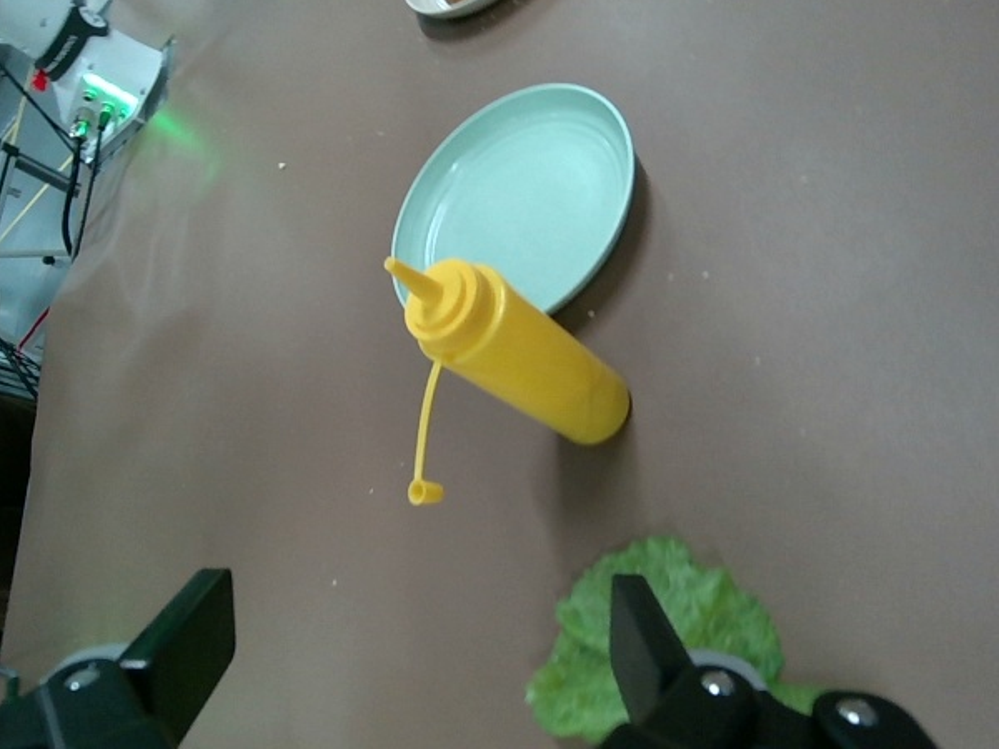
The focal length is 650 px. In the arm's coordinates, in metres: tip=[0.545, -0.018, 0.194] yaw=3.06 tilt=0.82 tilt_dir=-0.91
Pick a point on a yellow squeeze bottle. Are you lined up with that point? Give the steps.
Yellow squeeze bottle: pixel (472, 323)
Spot straight below the gripper: (686, 616)
Error right in the picture ≈ -0.023 m
Error up in the picture ≈ 0.106 m
Picture right, in the arm's axes = (cos(yaw), sin(yaw)) = (cos(3.06), sin(3.06)) = (-0.997, 0.082)
Picture up, in the arm's axes = (-sin(yaw), cos(yaw)) = (-0.082, -0.997)
Move = error right × picture right + error up × picture up = -0.023 × (-0.997, 0.082) + 0.106 × (-0.082, -0.997) = (0.014, -0.108) m
Target = tip + move = (0.545, -0.018) + (0.014, -0.108) = (0.559, -0.126) m
Distance to move = √(0.014² + (-0.108)²) = 0.109 m
Lined up (within 0.02 m)? 0.109 ≥ 0.02, so no
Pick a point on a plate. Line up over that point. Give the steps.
Plate: pixel (523, 192)
Spot straight below the gripper: (686, 616)
Error right in the picture ≈ -0.072 m
Error up in the picture ≈ 0.291 m
Picture right, in the arm's axes = (cos(yaw), sin(yaw)) = (cos(3.06), sin(3.06)) = (-0.997, 0.082)
Picture up, in the arm's axes = (-sin(yaw), cos(yaw)) = (-0.082, -0.997)
Move = error right × picture right + error up × picture up = -0.072 × (-0.997, 0.082) + 0.291 × (-0.082, -0.997) = (0.048, -0.296) m
Target = tip + move = (0.545, -0.018) + (0.048, -0.296) = (0.593, -0.314) m
Distance to move = √(0.048² + (-0.296)²) = 0.300 m
Already lined up (within 0.02 m)? 0.300 ≥ 0.02, so no
